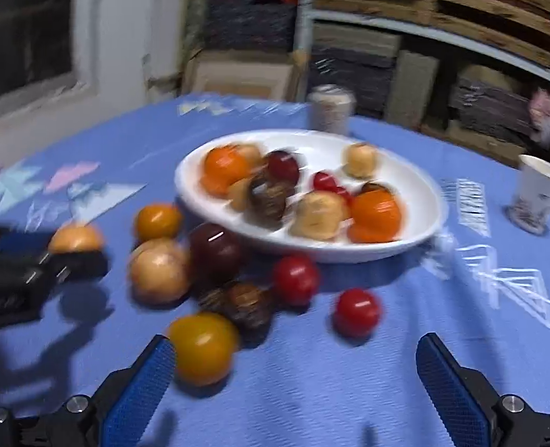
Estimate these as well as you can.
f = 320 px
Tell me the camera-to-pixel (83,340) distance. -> 16.7 cm.
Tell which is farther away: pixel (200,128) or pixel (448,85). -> Pixel (448,85).
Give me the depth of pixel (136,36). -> 125.1 cm.
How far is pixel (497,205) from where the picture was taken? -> 37.0 cm.
